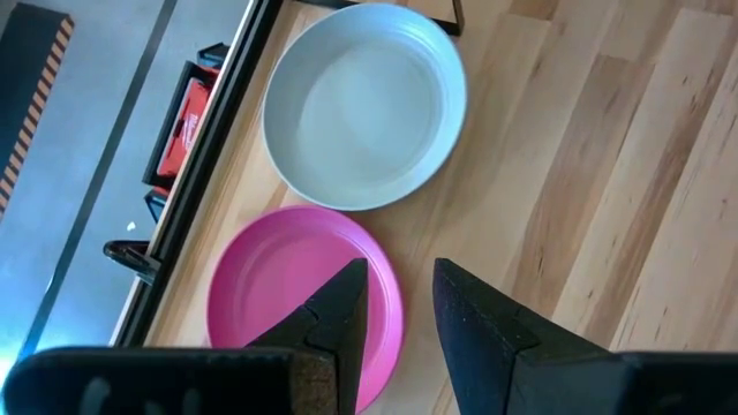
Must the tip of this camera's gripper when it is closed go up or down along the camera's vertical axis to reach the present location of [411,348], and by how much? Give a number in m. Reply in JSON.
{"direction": "down", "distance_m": 0.102}

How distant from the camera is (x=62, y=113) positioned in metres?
1.760

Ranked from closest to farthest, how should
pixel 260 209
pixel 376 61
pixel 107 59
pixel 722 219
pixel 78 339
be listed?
pixel 722 219 < pixel 376 61 < pixel 260 209 < pixel 78 339 < pixel 107 59

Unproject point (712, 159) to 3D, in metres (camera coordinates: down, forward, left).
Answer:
(-0.038, 0.277, -0.255)

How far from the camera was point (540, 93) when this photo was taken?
0.320 metres

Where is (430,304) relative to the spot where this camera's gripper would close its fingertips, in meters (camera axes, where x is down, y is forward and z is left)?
(0.063, 0.216, -0.042)

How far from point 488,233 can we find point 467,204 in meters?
0.030

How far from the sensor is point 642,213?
28.6 centimetres

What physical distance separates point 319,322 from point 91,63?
224.4 cm

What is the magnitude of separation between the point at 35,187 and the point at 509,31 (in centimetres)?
224.0

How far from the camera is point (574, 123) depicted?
1.014 feet

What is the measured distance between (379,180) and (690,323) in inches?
10.29

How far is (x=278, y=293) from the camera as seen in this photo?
1.203ft

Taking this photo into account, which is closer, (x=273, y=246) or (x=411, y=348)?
(x=411, y=348)

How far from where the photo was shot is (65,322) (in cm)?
161.4

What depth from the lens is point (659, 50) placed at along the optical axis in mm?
297

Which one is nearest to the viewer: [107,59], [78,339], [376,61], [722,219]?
[722,219]

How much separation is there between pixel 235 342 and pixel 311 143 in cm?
21.0

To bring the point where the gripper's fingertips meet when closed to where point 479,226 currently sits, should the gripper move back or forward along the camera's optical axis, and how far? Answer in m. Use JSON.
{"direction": "forward", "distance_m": 0.212}

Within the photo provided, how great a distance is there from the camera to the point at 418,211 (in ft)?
1.115

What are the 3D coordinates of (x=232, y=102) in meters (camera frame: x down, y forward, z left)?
(-0.118, 0.404, 0.151)

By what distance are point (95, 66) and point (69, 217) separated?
0.714 m

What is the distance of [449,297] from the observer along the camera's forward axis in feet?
0.290

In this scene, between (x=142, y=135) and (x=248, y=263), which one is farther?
(x=142, y=135)

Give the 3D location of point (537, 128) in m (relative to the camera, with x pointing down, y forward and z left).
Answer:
(-0.070, 0.317, -0.142)

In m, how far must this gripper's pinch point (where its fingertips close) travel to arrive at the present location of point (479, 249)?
0.226

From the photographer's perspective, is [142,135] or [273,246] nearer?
[273,246]
